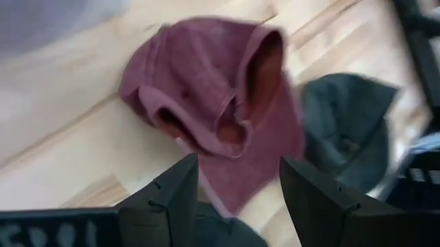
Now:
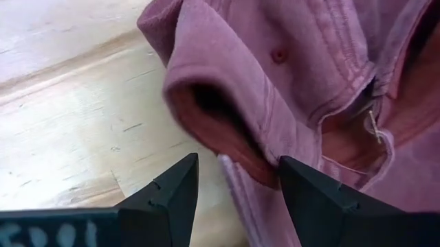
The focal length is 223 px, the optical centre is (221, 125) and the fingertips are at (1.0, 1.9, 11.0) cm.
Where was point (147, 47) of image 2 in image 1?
[119, 101]
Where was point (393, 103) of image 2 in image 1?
[247, 106]
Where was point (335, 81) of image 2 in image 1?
[212, 106]
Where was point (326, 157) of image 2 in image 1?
[220, 141]
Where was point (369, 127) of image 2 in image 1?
[237, 121]
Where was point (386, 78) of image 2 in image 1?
[240, 96]
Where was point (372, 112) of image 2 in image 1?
[236, 114]
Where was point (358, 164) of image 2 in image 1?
[236, 141]
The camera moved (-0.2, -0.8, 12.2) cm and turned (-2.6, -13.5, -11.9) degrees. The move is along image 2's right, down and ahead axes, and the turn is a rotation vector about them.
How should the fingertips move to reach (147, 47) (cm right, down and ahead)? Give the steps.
In image 1: (119, 101)
Lens distortion: small
Without the rotation = (119, 101) rotated by (2.6, 13.5, 11.9) degrees = (184, 79)
Shift in x = 184 - 147 = 37 px
Pixels from centre = 184 - 221 = -37 px
Depth = (focal length * move right - pixels from centre * move ahead) / shift = (223 * (-0.2) - (-37) * 12.2) / 37 = (-44.6 - (-451.4)) / 37 = 406.8 / 37 = 11.0 cm
Right of the camera = (x - centre x) * depth / focal length = (147 - 221) * 11.0 / 223 = -3.7 cm
Down from the camera = (y - centre y) * depth / focal length = (47 - 125) * 11.0 / 223 = -3.8 cm
Offset = (right, down, depth) - fingertips = (-3.7, -3.8, 11.0) - (1.0, 1.9, 11.0) = (-4.7, -5.7, 0.0) cm
Would closing now pinch that exact spot? no
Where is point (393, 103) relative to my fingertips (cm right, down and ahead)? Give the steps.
In image 1: (247, 106)
Lens distortion: small
Without the rotation = (247, 106) rotated by (2.6, 13.5, 11.9) degrees = (307, 106)
Shift in x = 307 - 393 = -86 px
Pixels from centre = 307 - 221 = 86 px
Depth = (focal length * move right - pixels from centre * move ahead) / shift = (223 * (-0.2) - 86 * 12.2) / (-86) = (-44.6 - 1049.2) / (-86) = -1093.8 / (-86) = 12.7 cm
Right of the camera = (x - centre x) * depth / focal length = (393 - 221) * 12.7 / 223 = 9.8 cm
Down from the camera = (y - centre y) * depth / focal length = (103 - 125) * 12.7 / 223 = -1.3 cm
Offset = (right, down, depth) - fingertips = (9.8, -1.3, 12.7) - (1.0, 1.9, 11.0) = (8.8, -3.2, 1.7) cm
Would closing now pinch that exact spot? no
